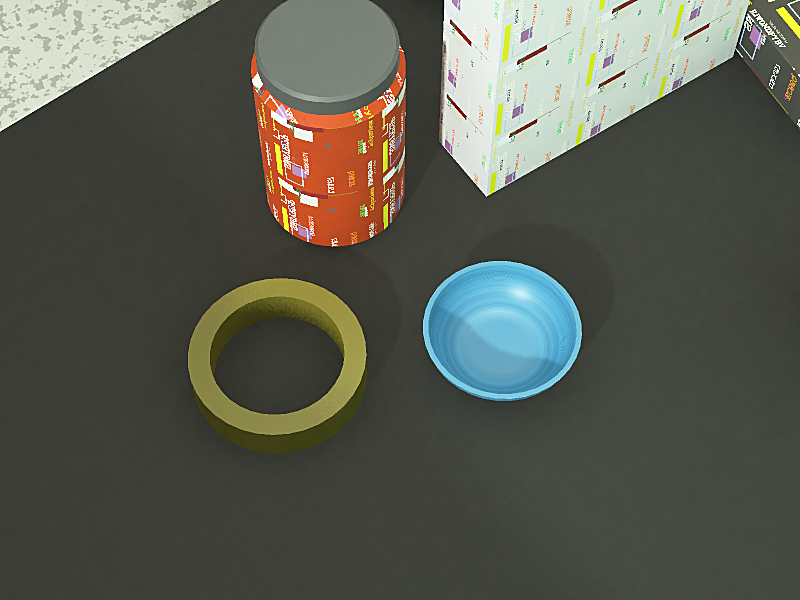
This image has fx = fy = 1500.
the jar seen at (x=331, y=118) z distance from camera: 801 mm
the spot at (x=608, y=98) depth: 926 mm
depth to the bowl seen at (x=502, y=330): 875 mm
the spot at (x=410, y=121) camera range: 958 mm
viewer distance to the spot at (x=585, y=10): 831 mm
measured depth of the spot at (x=514, y=387): 853 mm
camera range to the spot at (x=522, y=266): 872 mm
